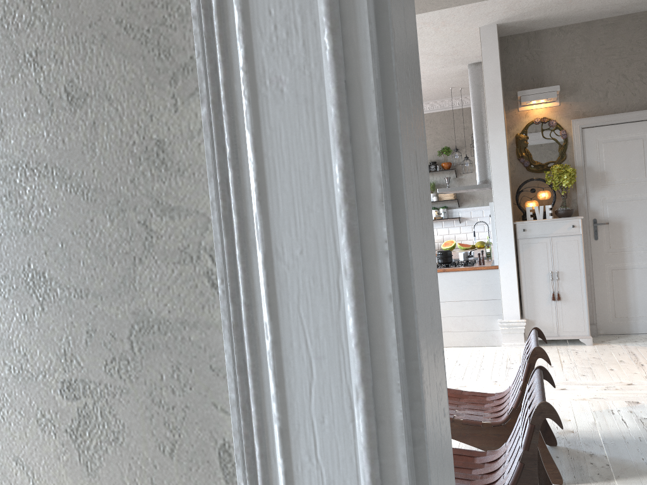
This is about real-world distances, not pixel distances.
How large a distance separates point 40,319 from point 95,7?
1.30 feet

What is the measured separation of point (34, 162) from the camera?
71 cm

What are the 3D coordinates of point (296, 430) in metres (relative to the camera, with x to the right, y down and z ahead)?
(-0.05, 0.20, 0.60)

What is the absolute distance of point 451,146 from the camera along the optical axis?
30.3 feet

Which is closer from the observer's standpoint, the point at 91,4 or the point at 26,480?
the point at 91,4

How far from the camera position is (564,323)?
566 centimetres

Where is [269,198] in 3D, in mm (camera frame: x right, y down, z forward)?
(-83, -47, 593)

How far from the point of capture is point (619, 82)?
5.76 metres

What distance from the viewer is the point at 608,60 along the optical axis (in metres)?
5.78

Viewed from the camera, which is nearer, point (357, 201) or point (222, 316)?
point (357, 201)

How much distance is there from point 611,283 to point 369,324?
19.6 ft

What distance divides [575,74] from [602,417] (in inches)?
146

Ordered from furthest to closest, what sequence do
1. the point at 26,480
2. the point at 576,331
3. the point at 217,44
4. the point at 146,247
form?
1. the point at 576,331
2. the point at 26,480
3. the point at 146,247
4. the point at 217,44

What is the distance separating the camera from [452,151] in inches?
363

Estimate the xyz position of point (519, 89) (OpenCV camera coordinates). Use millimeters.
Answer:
(1855, -1658, 6056)

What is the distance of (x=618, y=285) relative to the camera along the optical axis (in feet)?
19.2

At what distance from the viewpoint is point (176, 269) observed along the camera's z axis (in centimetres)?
66

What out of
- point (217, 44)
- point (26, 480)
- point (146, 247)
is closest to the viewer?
point (217, 44)

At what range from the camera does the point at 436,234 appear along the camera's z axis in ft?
30.7

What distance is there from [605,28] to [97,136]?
246 inches

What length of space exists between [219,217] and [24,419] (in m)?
0.41

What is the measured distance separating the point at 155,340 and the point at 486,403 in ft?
9.57

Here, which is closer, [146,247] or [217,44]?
[217,44]
